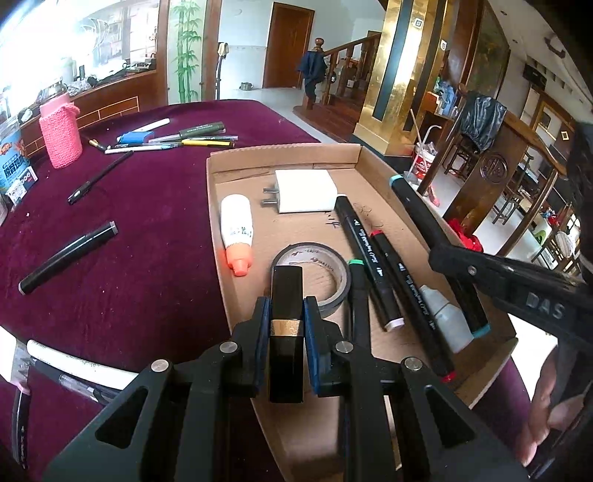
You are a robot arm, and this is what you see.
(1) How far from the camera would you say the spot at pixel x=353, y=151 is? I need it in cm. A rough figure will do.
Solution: 28 cm from the camera.
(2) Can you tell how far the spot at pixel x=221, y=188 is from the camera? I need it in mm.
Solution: Looks like 247 mm.
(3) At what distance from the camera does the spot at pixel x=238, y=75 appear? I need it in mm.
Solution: Approximately 3442 mm.
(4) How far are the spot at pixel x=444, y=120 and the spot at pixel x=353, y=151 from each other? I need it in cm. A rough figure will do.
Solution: I'd say 224 cm.
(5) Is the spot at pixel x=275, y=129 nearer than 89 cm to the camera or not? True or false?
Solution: True
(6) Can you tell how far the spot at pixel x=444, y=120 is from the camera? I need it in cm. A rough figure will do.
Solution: 159 cm from the camera.
